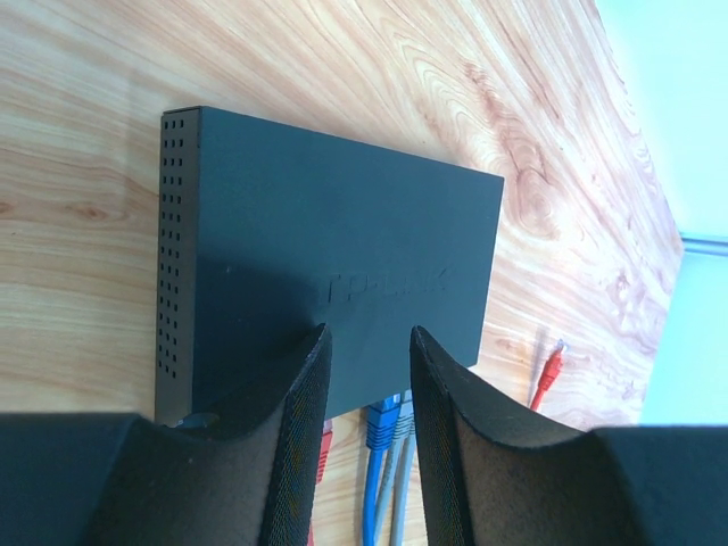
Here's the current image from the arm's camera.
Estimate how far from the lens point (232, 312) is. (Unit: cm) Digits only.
12

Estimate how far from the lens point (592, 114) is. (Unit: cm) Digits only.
36

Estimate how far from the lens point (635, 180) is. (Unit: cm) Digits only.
49

